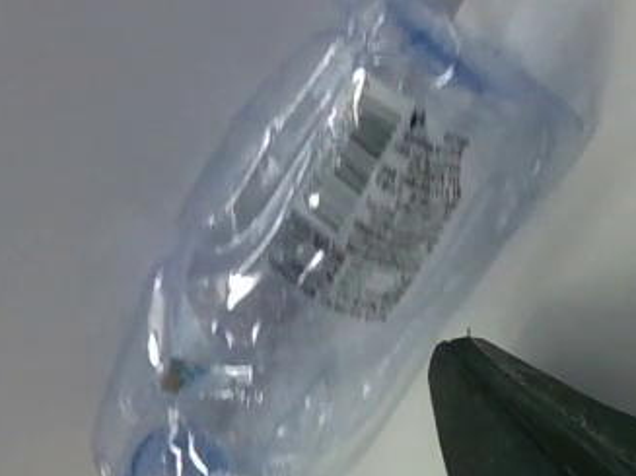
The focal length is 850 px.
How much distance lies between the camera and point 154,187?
0.196 metres

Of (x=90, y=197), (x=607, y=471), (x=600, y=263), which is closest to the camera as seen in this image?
(x=607, y=471)

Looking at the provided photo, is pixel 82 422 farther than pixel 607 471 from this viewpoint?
Yes

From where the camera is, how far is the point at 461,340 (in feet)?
0.468

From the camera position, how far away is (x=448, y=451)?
14.6 cm

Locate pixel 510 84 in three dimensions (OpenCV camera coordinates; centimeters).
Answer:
(3.2, -2.6, 14.8)

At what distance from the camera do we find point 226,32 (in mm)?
175

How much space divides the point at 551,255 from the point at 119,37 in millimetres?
92

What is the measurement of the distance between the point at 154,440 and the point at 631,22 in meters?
0.156

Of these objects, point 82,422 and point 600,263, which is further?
point 82,422

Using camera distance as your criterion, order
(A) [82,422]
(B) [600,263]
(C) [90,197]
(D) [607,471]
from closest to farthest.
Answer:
1. (D) [607,471]
2. (B) [600,263]
3. (C) [90,197]
4. (A) [82,422]

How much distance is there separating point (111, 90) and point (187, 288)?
5.3 cm

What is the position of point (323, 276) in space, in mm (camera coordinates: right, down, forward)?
(1, 8, 176)

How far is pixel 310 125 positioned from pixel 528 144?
0.041 metres

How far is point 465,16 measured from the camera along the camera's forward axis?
0.173m

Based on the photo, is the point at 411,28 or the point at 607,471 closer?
the point at 607,471

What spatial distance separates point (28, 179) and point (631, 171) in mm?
122

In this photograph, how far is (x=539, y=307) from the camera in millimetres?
149

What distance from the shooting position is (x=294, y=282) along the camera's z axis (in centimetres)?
18.0

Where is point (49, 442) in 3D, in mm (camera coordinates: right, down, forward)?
(-82, 62, 250)

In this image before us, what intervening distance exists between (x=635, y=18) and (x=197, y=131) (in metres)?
0.093

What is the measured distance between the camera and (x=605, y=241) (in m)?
0.138

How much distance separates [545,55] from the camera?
15.3 cm
